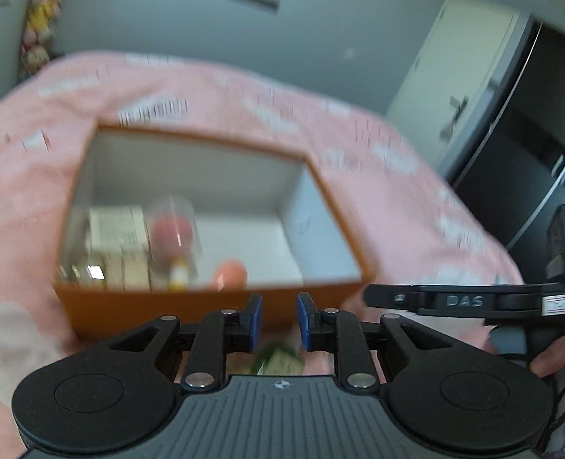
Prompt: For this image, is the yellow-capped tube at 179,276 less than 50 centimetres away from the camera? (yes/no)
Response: yes

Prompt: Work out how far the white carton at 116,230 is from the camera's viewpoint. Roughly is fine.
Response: ~27 centimetres

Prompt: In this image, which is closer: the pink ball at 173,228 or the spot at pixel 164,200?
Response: the pink ball at 173,228

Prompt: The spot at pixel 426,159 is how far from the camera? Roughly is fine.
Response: ~211 centimetres

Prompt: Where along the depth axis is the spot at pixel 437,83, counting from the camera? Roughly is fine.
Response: ~193 centimetres

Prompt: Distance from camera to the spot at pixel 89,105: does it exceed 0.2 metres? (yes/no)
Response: yes

